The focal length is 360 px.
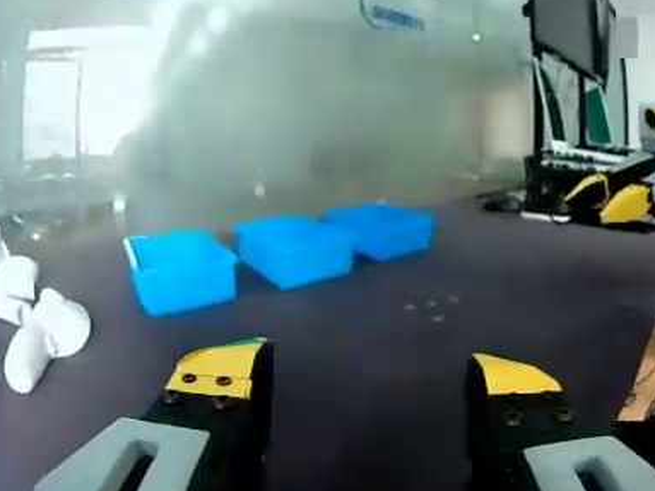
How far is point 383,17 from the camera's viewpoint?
0.804 metres

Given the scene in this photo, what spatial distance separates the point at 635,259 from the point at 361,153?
0.655m

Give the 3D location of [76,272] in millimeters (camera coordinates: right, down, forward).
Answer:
(-425, 60, 504)

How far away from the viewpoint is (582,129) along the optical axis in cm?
100.2

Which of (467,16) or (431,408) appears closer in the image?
(431,408)

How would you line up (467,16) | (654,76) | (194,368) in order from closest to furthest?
(194,368)
(467,16)
(654,76)

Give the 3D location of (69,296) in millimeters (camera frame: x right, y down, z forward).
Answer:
(-370, 85, 419)

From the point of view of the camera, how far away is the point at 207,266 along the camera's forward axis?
387 millimetres

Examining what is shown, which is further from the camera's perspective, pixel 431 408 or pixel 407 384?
pixel 407 384

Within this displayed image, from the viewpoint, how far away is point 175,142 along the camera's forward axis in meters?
0.641

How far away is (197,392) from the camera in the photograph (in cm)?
8.2

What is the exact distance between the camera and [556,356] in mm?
268

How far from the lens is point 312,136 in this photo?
789 mm

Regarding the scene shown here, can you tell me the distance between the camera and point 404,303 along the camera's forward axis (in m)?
0.428

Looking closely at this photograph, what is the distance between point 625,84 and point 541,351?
2.694 metres

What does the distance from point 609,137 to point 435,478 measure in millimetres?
1288

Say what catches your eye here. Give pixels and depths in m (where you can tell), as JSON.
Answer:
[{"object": "frosted glass wall", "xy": [243, 89]}, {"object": "dark table", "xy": [363, 329], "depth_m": 0.373}]

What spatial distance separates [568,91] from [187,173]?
1.250 m
